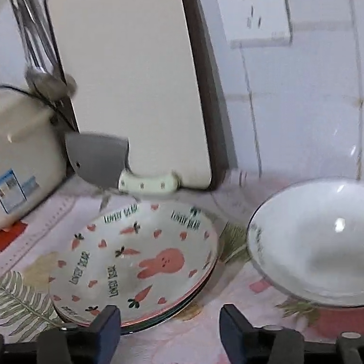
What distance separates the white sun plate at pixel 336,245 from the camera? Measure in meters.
0.384
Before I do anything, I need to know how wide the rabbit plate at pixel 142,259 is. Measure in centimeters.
20.1
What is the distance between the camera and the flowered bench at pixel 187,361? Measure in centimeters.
32.1
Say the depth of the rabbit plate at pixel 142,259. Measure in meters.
0.431
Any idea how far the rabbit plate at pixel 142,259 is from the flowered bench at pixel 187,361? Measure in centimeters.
15.0
